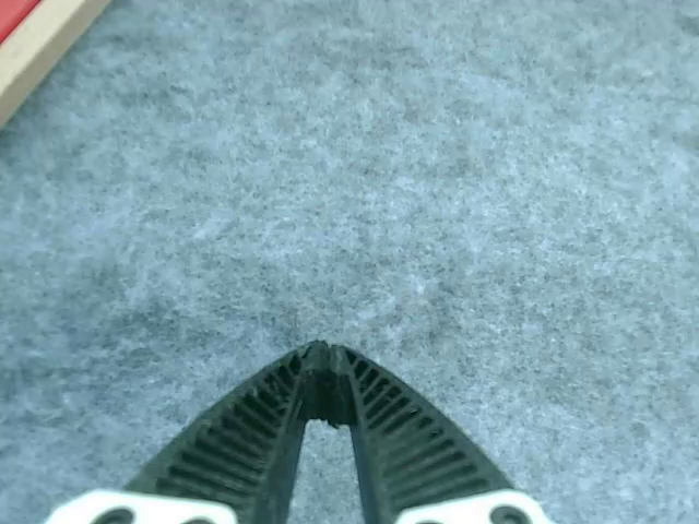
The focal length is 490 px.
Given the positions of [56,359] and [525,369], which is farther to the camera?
[525,369]

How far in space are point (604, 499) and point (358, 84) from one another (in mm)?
153

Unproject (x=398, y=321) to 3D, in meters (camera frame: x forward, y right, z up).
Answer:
(0.150, 0.011, -0.018)

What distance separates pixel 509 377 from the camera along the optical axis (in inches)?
6.03

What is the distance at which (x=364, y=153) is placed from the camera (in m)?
0.161

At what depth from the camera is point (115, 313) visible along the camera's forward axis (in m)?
0.135

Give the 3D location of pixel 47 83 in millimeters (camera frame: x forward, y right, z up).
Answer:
(146, -93, 53)

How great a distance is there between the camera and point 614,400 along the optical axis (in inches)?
6.23

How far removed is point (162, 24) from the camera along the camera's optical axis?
15.7 centimetres

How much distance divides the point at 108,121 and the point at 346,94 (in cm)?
7.4

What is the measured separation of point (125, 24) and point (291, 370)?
0.400 feet

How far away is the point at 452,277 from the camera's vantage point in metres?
0.157

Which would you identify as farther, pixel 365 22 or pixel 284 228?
pixel 365 22

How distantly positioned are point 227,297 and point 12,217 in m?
0.062

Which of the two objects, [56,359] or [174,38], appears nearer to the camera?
[56,359]

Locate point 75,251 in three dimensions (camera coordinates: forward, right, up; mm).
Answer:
(136, -79, 3)

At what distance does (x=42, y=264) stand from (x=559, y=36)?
0.630ft

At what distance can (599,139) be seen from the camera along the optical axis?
182 millimetres

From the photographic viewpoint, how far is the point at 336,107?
0.534ft

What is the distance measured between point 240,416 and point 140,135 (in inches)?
3.72

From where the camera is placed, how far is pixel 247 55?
6.33 inches
